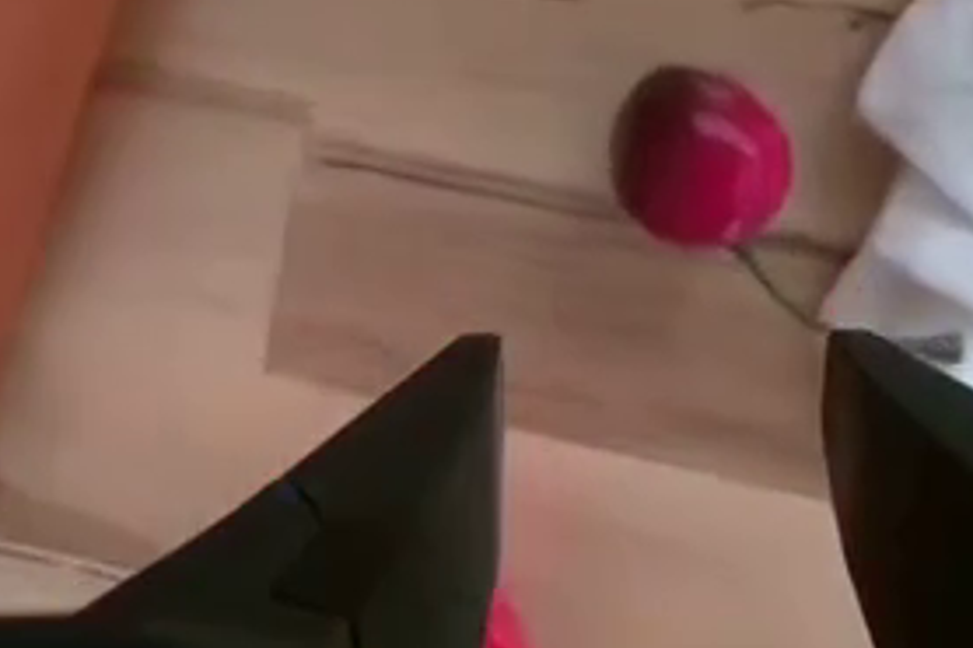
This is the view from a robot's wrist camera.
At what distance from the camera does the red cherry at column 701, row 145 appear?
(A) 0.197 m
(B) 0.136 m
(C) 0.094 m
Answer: (B)
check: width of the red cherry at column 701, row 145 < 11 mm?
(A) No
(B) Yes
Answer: (A)
